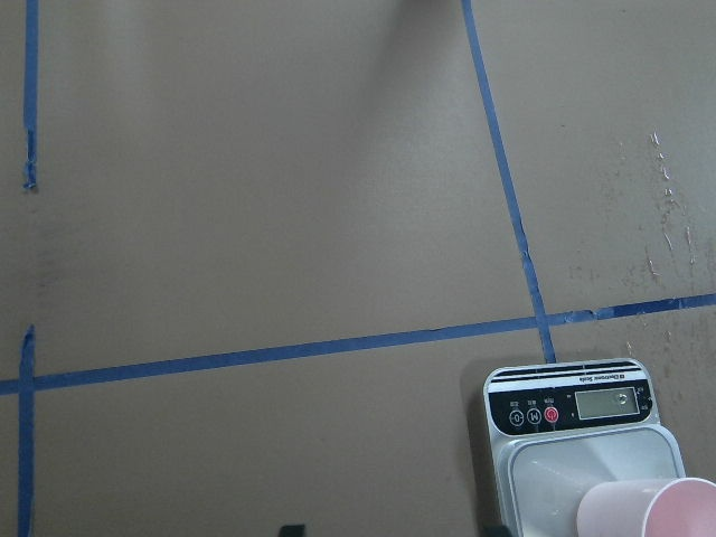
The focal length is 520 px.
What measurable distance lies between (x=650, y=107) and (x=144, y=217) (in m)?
0.501

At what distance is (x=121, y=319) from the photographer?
388 mm

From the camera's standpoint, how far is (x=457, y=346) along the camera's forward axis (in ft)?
1.406

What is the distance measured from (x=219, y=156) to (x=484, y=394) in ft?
0.947

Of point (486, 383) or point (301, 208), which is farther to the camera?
point (301, 208)

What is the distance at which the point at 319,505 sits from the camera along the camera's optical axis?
37.8cm

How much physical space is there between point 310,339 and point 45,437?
0.196 m

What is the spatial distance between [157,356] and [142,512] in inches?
4.22

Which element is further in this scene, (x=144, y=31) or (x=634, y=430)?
(x=144, y=31)

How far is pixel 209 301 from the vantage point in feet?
1.321

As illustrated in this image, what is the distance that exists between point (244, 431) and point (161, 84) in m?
0.296

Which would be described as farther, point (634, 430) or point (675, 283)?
point (675, 283)

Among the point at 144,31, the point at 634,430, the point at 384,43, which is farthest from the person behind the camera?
the point at 384,43

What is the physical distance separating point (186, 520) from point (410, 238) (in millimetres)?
273

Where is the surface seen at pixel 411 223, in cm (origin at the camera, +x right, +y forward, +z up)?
(4.6, 45.1, 4.2)

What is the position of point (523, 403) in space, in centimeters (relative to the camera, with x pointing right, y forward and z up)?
(12.8, 40.5, -10.2)

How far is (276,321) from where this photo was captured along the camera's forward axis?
408 mm

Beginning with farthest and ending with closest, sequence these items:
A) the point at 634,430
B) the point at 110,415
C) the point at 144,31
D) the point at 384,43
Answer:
the point at 384,43
the point at 144,31
the point at 634,430
the point at 110,415

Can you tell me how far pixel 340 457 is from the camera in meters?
0.389

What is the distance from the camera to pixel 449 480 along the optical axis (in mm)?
399

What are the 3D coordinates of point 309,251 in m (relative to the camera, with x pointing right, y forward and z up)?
(-0.040, 0.428, 0.017)

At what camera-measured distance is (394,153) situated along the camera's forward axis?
46.6 centimetres

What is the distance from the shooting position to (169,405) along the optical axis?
378 millimetres
